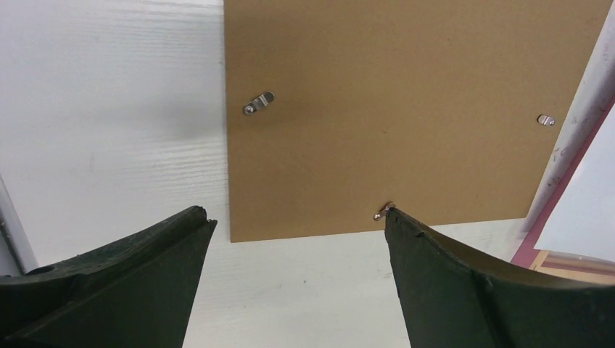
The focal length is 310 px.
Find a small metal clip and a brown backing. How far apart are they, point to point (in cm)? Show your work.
Small metal clip: pixel (263, 99), depth ≈ 21.6 cm
Brown backing: pixel (415, 83), depth ≈ 23.9 cm
Offset across the image ≈ 11.4 cm
Depth offset = 23.9 − 21.6 = 2.3 cm
Total distance = √(offset across the image² + depth offset²) = √(11.4² + 2.3²) = 11.6 cm
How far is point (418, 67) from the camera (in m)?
0.23
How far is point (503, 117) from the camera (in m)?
0.27
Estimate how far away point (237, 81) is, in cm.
20.8
